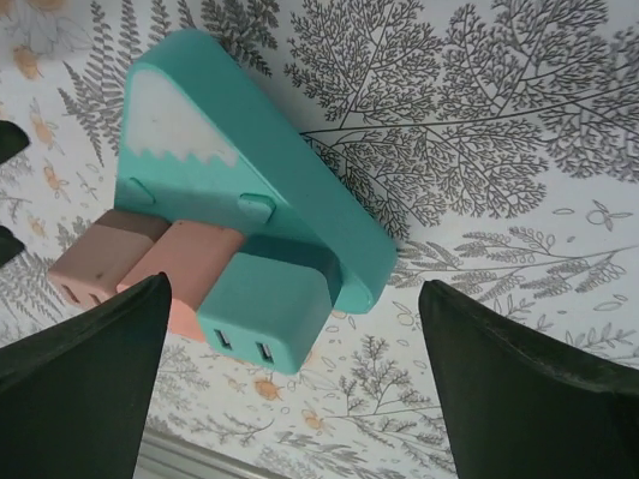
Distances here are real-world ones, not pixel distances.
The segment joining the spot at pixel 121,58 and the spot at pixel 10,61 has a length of 0.093 m.
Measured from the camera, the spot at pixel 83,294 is 0.201 m away.
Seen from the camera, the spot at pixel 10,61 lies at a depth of 0.266 m.
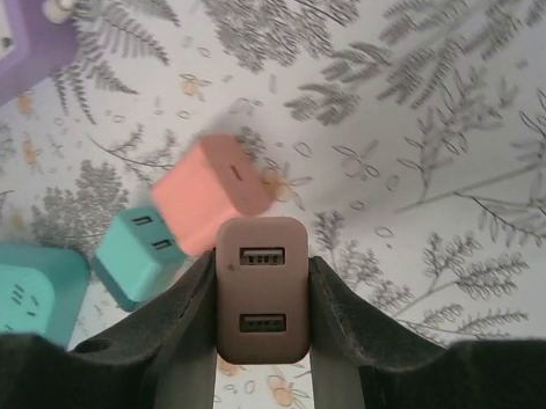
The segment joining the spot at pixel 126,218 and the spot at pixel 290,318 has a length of 0.146 m.
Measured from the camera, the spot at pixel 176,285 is 0.111 m away.
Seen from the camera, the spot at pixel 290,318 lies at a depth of 0.123 m.
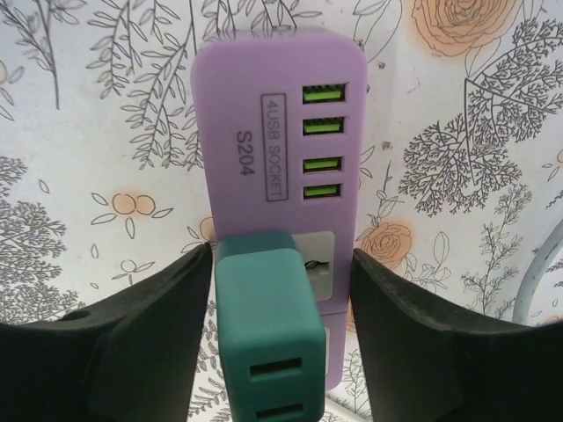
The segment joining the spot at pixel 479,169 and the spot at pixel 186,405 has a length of 0.151 m.
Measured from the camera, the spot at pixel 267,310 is 0.091 m away.
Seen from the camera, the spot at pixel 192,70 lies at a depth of 0.091 m.
